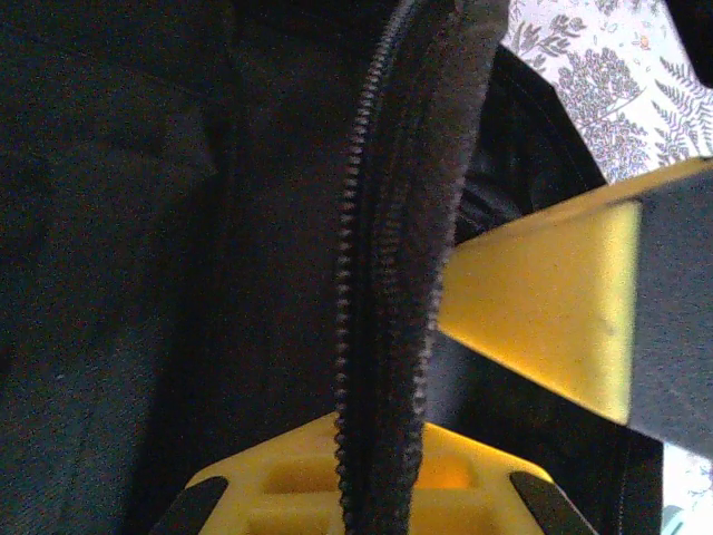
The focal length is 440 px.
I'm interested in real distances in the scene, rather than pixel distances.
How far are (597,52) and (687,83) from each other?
9.3cm

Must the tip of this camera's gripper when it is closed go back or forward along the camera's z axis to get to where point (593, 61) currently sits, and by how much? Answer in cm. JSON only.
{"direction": "forward", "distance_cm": 22.4}

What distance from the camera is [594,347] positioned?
0.067 meters

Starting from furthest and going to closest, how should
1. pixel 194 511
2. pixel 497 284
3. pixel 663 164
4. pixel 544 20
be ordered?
1. pixel 663 164
2. pixel 544 20
3. pixel 497 284
4. pixel 194 511

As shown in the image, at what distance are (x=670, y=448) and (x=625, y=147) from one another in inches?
8.95

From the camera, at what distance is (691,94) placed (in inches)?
13.69

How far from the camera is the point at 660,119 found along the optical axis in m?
0.336

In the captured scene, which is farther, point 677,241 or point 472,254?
point 472,254

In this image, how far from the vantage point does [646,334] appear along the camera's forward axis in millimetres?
66

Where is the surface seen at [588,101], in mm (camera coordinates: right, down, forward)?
(167, -121, 314)

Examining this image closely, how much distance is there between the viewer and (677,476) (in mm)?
320

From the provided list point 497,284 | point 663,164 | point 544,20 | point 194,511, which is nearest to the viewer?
point 194,511

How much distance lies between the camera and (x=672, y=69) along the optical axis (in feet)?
1.124

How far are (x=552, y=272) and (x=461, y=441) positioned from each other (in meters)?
0.032

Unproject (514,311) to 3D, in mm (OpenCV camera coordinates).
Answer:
(27, 8, 77)

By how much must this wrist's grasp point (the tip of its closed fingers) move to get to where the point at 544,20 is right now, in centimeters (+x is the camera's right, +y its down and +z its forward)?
(12.9, -21.0, 21.2)

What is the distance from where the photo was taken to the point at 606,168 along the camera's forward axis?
31.5 cm

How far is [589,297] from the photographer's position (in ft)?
0.221

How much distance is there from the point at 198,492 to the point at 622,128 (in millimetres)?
368

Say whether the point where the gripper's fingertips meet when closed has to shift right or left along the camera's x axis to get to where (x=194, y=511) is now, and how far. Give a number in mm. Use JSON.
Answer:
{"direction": "left", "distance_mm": 24}

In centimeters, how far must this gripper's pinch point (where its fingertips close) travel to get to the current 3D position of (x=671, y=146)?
36.8

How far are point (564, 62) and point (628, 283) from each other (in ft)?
1.001

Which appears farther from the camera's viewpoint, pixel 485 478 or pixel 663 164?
pixel 663 164

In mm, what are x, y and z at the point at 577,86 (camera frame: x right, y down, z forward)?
(157, -132, 312)

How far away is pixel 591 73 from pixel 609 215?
31.5cm

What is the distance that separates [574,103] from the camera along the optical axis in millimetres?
310
